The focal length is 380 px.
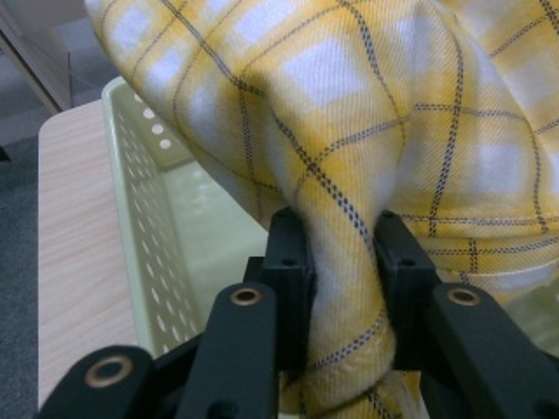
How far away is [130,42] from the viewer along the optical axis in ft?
0.384

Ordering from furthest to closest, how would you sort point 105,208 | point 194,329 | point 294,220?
point 105,208
point 194,329
point 294,220

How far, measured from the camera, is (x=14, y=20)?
1327mm

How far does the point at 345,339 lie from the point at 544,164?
0.072m

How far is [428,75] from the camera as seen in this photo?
0.281 ft

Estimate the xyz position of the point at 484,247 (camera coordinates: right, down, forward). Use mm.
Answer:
(53, 10, 95)

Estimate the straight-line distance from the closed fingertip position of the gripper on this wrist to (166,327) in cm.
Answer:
10.6

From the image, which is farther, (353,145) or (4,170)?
(4,170)

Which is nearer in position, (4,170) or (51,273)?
(51,273)

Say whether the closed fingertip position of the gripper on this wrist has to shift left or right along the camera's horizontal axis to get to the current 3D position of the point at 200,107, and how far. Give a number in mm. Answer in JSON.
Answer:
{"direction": "left", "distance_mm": 36}

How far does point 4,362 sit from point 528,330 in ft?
3.754

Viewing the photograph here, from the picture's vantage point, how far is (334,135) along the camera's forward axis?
0.073 meters

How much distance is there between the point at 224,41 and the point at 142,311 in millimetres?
121

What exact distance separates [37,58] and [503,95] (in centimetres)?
176.6

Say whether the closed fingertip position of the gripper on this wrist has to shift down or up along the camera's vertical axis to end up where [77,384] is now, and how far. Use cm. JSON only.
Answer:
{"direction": "down", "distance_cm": 1.7}

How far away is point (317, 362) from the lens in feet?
0.244

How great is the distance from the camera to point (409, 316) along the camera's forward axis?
0.074 meters

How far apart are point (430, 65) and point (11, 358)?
3.871ft

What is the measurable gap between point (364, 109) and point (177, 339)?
152 mm

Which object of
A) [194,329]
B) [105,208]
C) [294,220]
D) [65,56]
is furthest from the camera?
[65,56]

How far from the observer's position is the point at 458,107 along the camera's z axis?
8.7 centimetres

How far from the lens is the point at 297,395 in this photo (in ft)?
0.257

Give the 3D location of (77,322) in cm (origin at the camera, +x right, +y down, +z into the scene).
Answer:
(-13.4, 7.5, 25.9)

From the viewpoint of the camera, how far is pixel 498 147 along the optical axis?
90 mm

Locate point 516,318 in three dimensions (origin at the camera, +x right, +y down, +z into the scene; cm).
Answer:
(13.9, 6.4, 21.2)

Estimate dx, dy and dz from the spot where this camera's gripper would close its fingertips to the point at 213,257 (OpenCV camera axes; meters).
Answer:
(-0.062, 0.026, 0.159)

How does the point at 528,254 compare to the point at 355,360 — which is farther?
the point at 528,254
